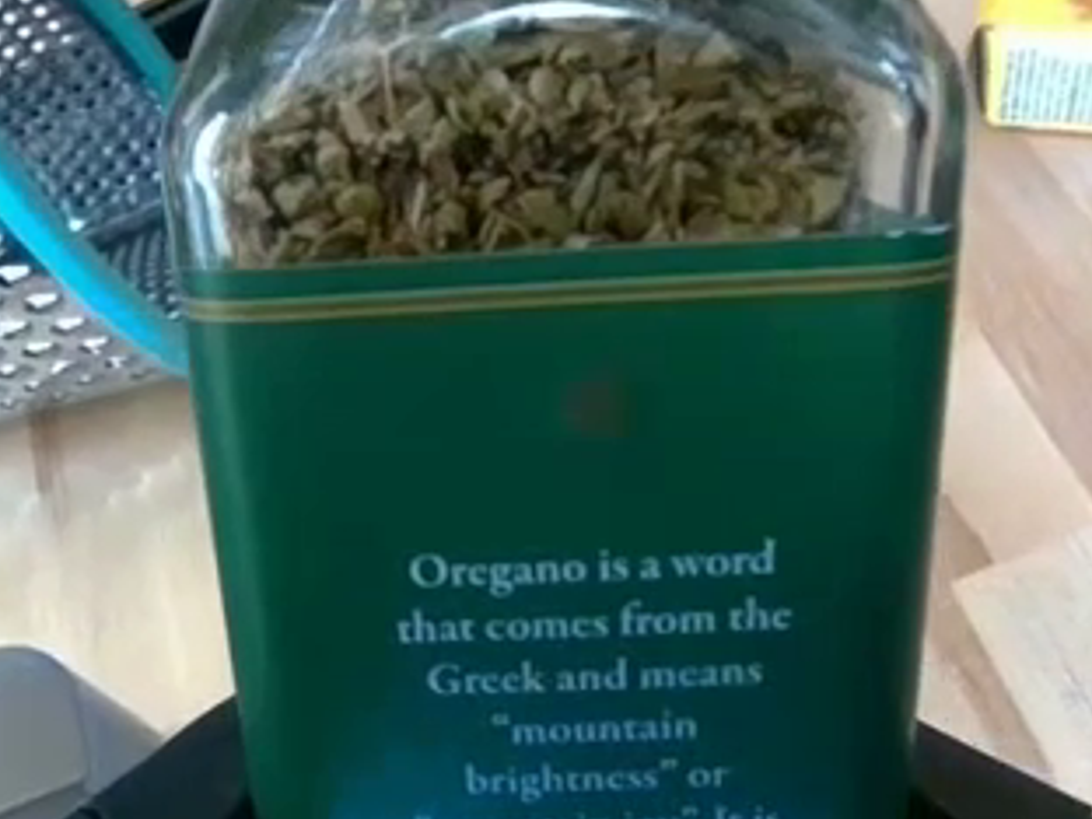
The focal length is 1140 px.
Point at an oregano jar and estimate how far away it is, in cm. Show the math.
Location: (568, 477)
Edge pixels: (211, 507), (932, 507)
Size in pixels = 932 - 211 = 721 px
Physical size ≈ 4.2 cm
Distance = focal length · physical size / size in pixels = 1140 · 4.2 / 721 = 6.6 cm
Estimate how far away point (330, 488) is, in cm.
6.5
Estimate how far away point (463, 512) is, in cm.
6.5
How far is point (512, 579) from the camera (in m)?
0.066
